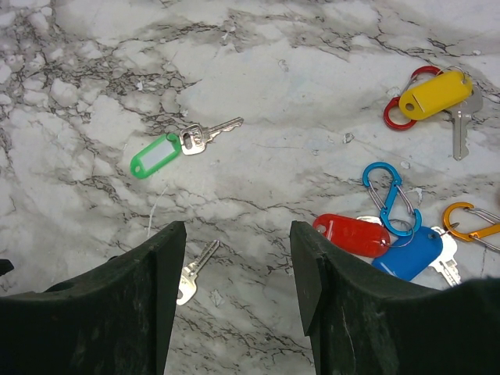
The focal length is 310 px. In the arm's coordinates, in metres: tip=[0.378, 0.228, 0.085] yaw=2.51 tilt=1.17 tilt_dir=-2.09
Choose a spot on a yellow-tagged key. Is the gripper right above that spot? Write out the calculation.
Yellow-tagged key: pixel (438, 94)
Where the gripper would land: (265, 241)
Error right in the picture ≈ 0.119 m
Error up in the picture ≈ 0.090 m
Picture right, in the arm's axes = (cos(yaw), sin(yaw)) = (cos(2.51), sin(2.51)) = (-0.807, 0.590)
Picture up, in the arm's axes = (-sin(yaw), cos(yaw)) = (-0.590, -0.807)
Move = error right × picture right + error up × picture up = 0.119 × (-0.807, 0.590) + 0.090 × (-0.590, -0.807) = (-0.149, -0.002) m
Goal = tip + move = (0.378, 0.228) + (-0.149, -0.002) = (0.229, 0.226) m
Distance to move = √((-0.149)² + (-0.002)²) = 0.149 m
Lined up (within 0.02 m)? 0.149 ≥ 0.02, so no
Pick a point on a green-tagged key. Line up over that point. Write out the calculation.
Green-tagged key: pixel (164, 150)
Where the gripper would land: (265, 241)
Error right in the picture ≈ -0.080 m
Error up in the picture ≈ 0.075 m
Picture right, in the arm's axes = (cos(yaw), sin(yaw)) = (cos(2.51), sin(2.51)) = (-0.807, 0.590)
Picture up, in the arm's axes = (-sin(yaw), cos(yaw)) = (-0.590, -0.807)
Move = error right × picture right + error up × picture up = -0.080 × (-0.807, 0.590) + 0.075 × (-0.590, -0.807) = (0.020, -0.108) m
Goal = tip + move = (0.378, 0.228) + (0.020, -0.108) = (0.398, 0.120) m
Distance to move = √(0.020² + (-0.108)²) = 0.110 m
Already lined up (within 0.02 m)? 0.110 ≥ 0.02, so no
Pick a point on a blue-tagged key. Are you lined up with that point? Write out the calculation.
Blue-tagged key: pixel (403, 261)
Where the gripper would land: (265, 241)
Error right in the picture ≈ 0.086 m
Error up in the picture ≈ -0.015 m
Picture right, in the arm's axes = (cos(yaw), sin(yaw)) = (cos(2.51), sin(2.51)) = (-0.807, 0.590)
Picture up, in the arm's axes = (-sin(yaw), cos(yaw)) = (-0.590, -0.807)
Move = error right × picture right + error up × picture up = 0.086 × (-0.807, 0.590) + (-0.015) × (-0.590, -0.807) = (-0.061, 0.063) m
Goal = tip + move = (0.378, 0.228) + (-0.061, 0.063) = (0.317, 0.291) m
Distance to move = √((-0.061)² + 0.063²) = 0.088 m
Lined up (within 0.02 m)? 0.088 ≥ 0.02, so no
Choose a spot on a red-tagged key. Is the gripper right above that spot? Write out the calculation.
Red-tagged key: pixel (363, 238)
Where the gripper would land: (265, 241)
Error right in the picture ≈ 0.064 m
Error up in the picture ≈ 0.000 m
Picture right, in the arm's axes = (cos(yaw), sin(yaw)) = (cos(2.51), sin(2.51)) = (-0.807, 0.590)
Picture up, in the arm's axes = (-sin(yaw), cos(yaw)) = (-0.590, -0.807)
Move = error right × picture right + error up × picture up = 0.064 × (-0.807, 0.590) + 0.000 × (-0.590, -0.807) = (-0.052, 0.038) m
Goal = tip + move = (0.378, 0.228) + (-0.052, 0.038) = (0.326, 0.266) m
Distance to move = √((-0.052)² + 0.038²) = 0.064 m
Lined up (within 0.02 m)? 0.064 ≥ 0.02, so no
